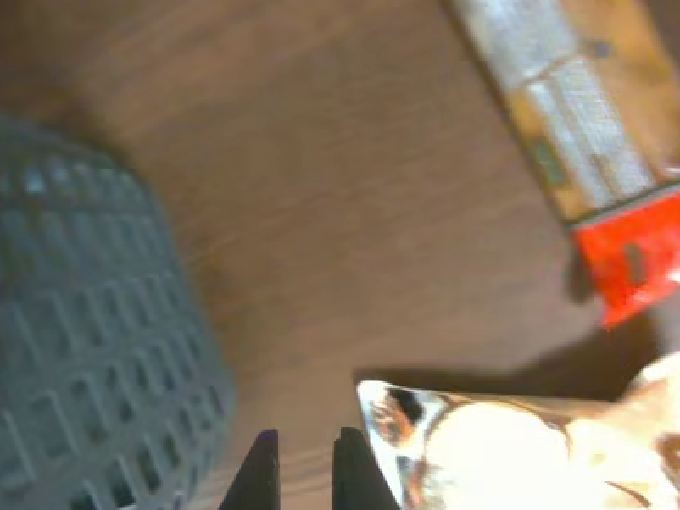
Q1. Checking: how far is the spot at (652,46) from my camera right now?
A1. Depth: 28.6 centimeters.

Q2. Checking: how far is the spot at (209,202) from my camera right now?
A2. Depth: 37.3 centimeters.

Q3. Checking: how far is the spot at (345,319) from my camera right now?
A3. Depth: 36.0 centimeters.

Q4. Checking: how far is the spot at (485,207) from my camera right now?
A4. Depth: 33.8 centimeters.

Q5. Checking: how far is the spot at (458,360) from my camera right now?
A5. Depth: 34.8 centimeters.

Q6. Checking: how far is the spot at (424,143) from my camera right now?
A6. Depth: 34.2 centimeters.

